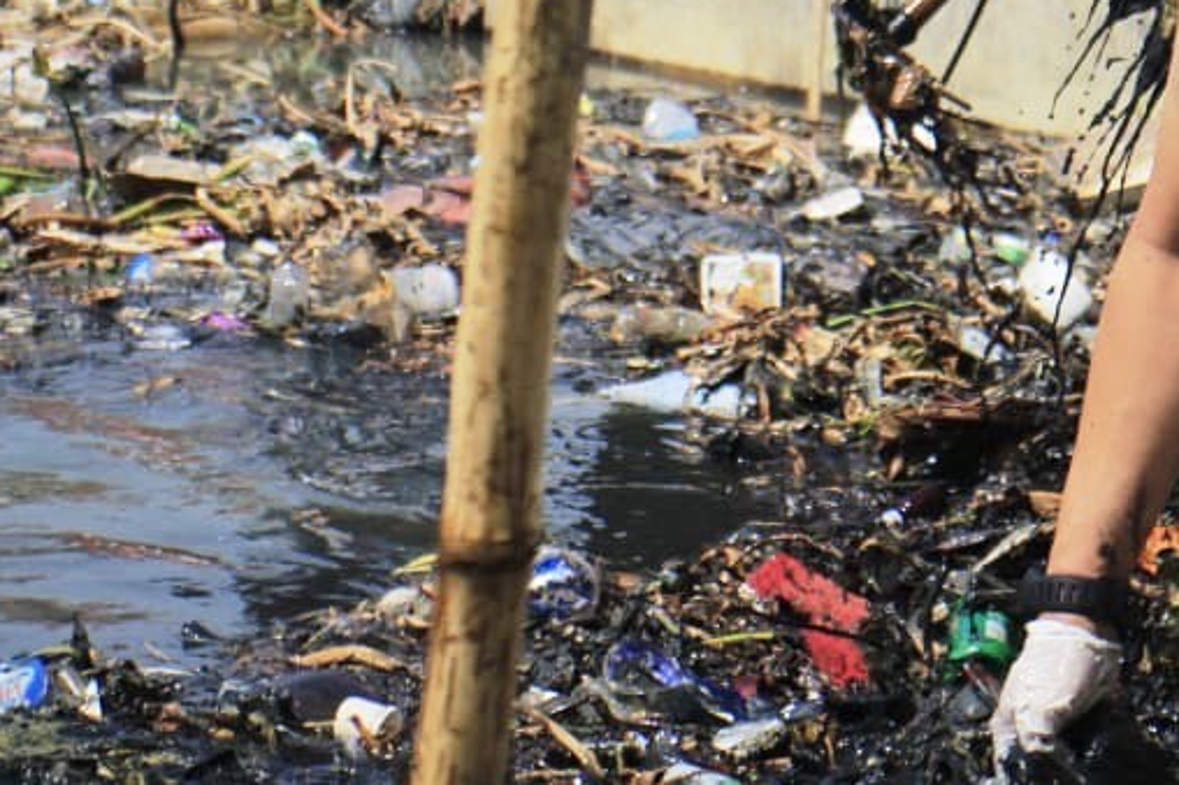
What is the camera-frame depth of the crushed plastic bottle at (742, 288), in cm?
585.2
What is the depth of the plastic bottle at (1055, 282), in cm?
556.2
